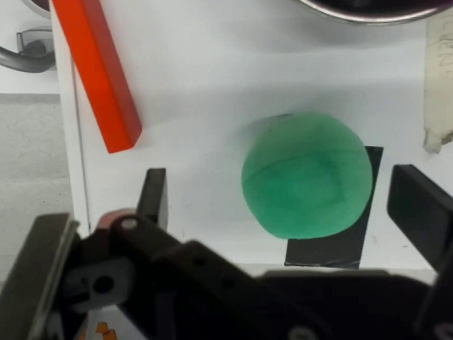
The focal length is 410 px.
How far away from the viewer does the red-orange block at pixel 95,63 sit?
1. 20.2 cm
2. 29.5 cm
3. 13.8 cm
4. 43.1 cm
1.
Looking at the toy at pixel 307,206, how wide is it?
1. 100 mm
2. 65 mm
2.
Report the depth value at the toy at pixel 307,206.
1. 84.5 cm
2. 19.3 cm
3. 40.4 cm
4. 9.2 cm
2.
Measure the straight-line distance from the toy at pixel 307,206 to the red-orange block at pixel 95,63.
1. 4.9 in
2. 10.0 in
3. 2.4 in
1.
